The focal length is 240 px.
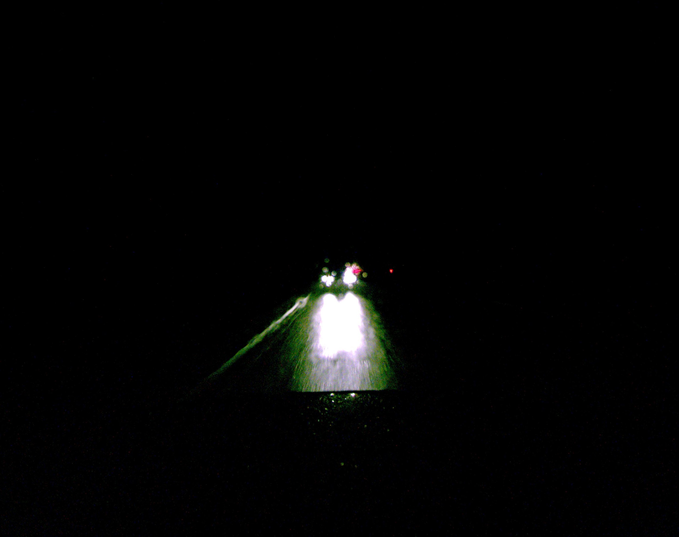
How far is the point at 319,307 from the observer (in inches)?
411

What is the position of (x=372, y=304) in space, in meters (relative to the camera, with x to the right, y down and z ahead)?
(1.43, 1.50, 10.89)

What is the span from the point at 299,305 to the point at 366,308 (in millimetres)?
2971

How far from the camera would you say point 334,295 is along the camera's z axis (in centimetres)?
1507

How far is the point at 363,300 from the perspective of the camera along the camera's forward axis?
39.6 feet

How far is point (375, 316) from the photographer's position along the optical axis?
811cm

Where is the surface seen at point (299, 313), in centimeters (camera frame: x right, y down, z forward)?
(-157, 161, 899)

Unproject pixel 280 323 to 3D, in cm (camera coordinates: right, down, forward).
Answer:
(-178, 156, 705)

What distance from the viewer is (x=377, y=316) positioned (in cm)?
813

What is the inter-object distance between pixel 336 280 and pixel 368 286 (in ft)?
14.7

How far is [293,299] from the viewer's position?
41.3ft

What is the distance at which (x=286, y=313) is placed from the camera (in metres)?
8.48

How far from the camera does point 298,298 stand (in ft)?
41.4

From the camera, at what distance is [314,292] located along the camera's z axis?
52.2 feet

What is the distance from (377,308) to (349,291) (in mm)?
7773
